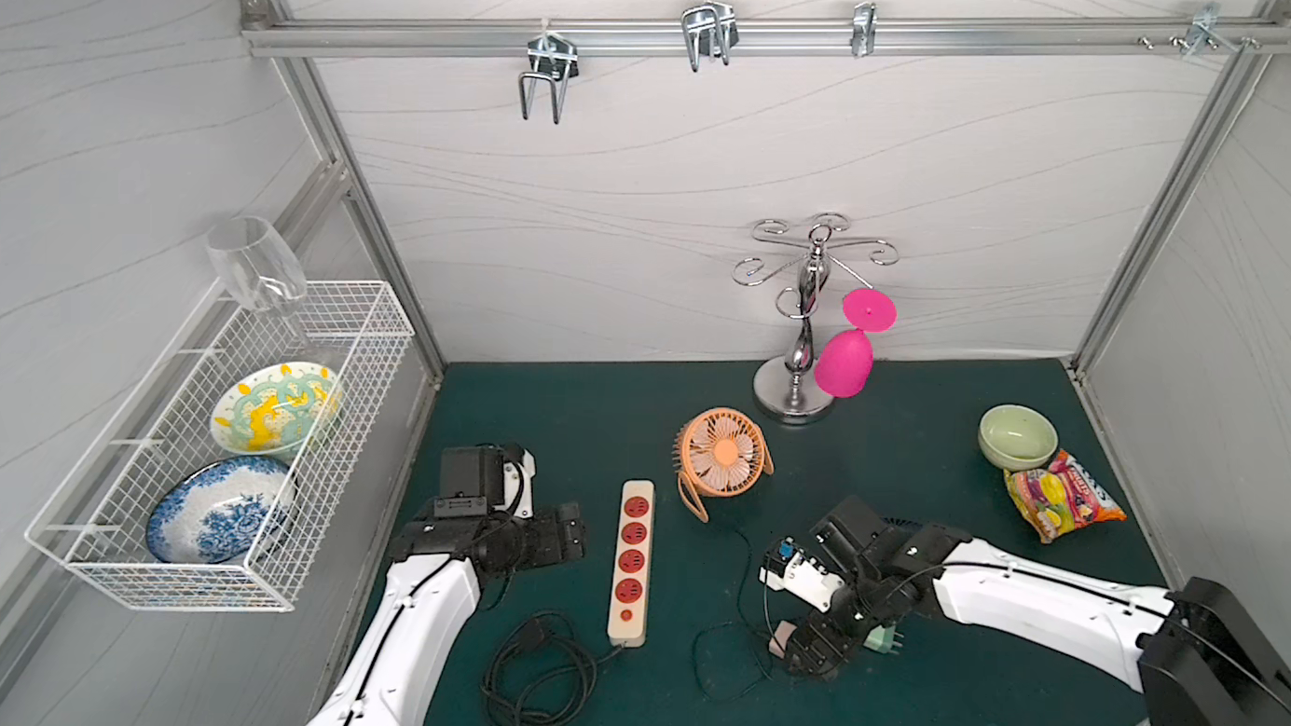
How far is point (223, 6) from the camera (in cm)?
76.2
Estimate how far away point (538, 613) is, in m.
0.91
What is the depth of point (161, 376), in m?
0.67
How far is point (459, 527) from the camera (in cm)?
60.2
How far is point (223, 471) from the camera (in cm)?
63.9
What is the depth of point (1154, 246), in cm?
105.5
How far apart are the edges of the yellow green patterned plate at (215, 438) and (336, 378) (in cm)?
11.9
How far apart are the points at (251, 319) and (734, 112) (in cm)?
64.0
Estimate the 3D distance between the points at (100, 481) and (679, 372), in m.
0.78
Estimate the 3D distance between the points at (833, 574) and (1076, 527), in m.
0.44
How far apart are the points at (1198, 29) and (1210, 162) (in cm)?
22.9
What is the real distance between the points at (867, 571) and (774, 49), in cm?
61.2
